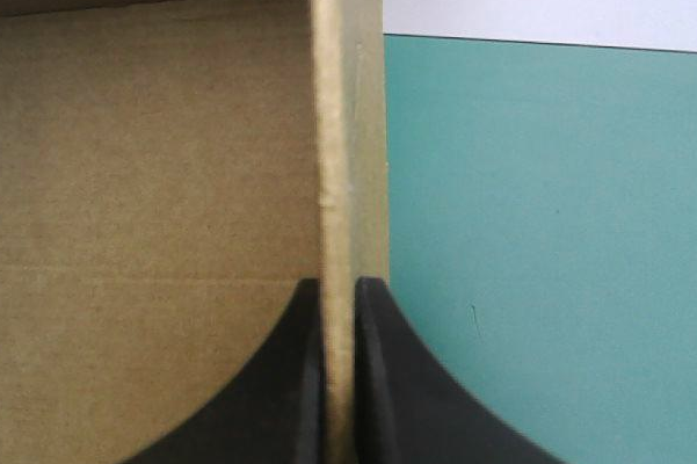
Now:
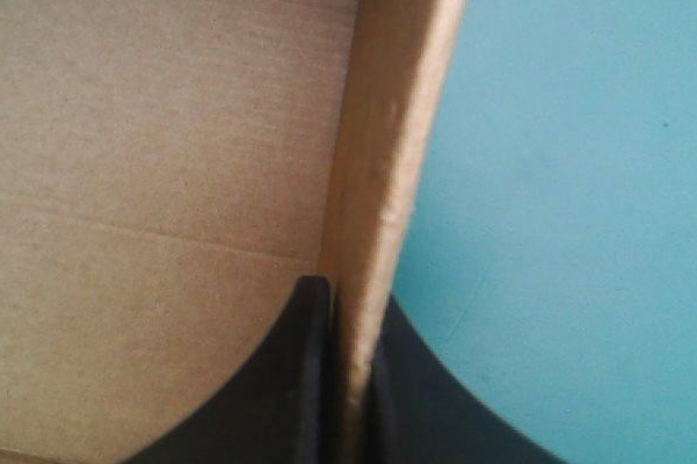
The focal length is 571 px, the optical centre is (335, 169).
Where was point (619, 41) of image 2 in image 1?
[447, 260]
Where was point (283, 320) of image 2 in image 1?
on the gripper
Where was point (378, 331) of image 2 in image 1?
on the gripper
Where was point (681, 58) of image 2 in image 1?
[482, 269]
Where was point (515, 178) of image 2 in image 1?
hidden
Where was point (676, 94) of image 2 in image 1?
[480, 290]
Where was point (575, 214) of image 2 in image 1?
hidden
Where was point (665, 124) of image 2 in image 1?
[475, 308]
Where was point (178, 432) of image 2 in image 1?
on the gripper
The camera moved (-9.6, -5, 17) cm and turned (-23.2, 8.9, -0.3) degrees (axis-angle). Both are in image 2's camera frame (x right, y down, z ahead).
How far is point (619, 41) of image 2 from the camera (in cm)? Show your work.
In image 1: (447, 260)
Lens distortion: small
With the camera's turn undone = (447, 260) rotated by (23.2, -8.9, 0.3) degrees = (357, 25)
Parallax in x = 357 - 619 = -262 px
Pixels from centre = 357 - 335 = 22 px
Depth = (focal length * move right - pixels from centre * move ahead) / parallax = (571 * (-9.6) - 22 * 17) / (-262) = (-5481.6 - 374) / (-262) = -5855.6 / (-262) = 22.3 cm
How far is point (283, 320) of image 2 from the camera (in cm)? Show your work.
In image 1: it moves with the camera, so can't triangulate
Estimated depth ~ 9.8 cm
